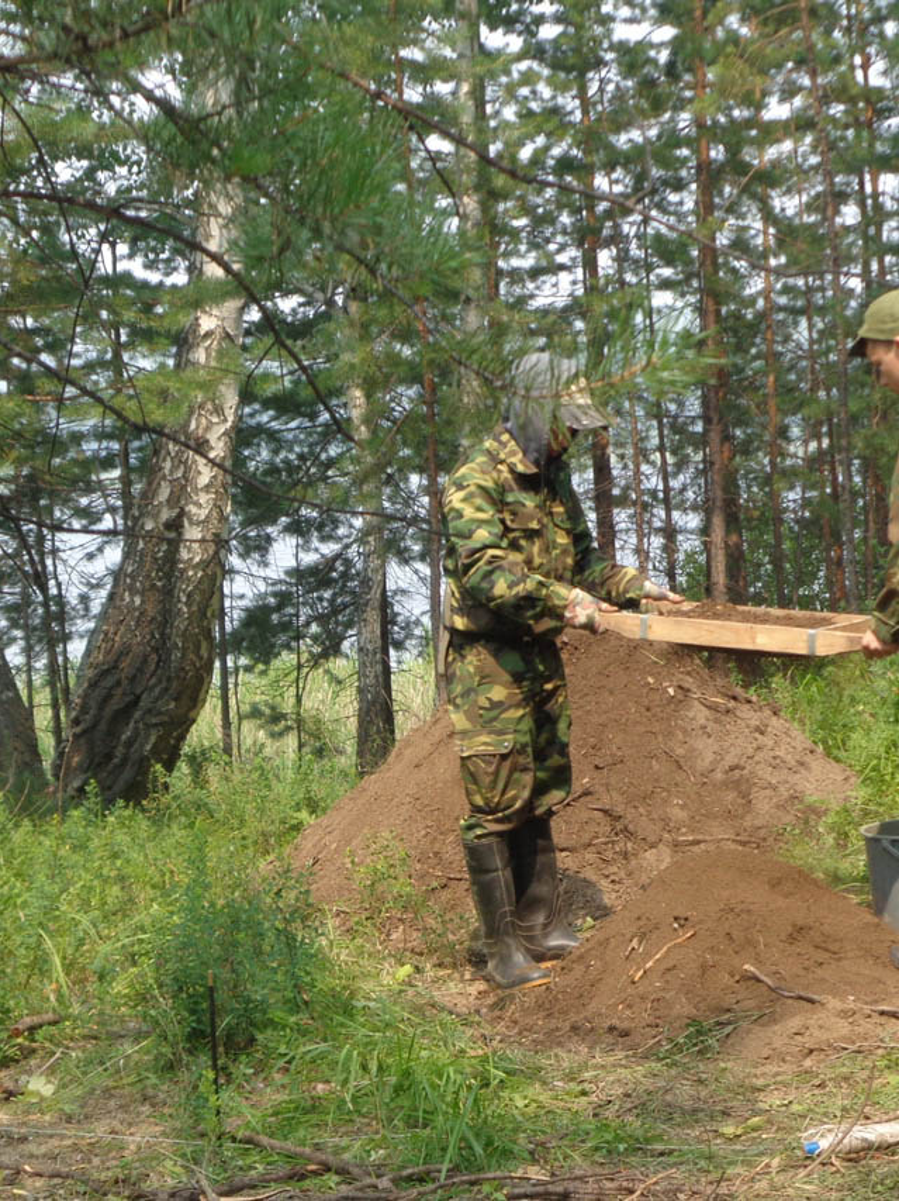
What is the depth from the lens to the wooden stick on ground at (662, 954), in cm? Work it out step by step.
Edges: (630, 980), (693, 928)
True size across the line of sight ≈ 29.8 cm
Size in pixels = √((693 - 630)² + (980 - 928)²) = 82 px
Focal length ≈ 1300 px
Distance = focal length × true size / size in pixels = 1300 × 29.8 / 82 = 472.4 cm
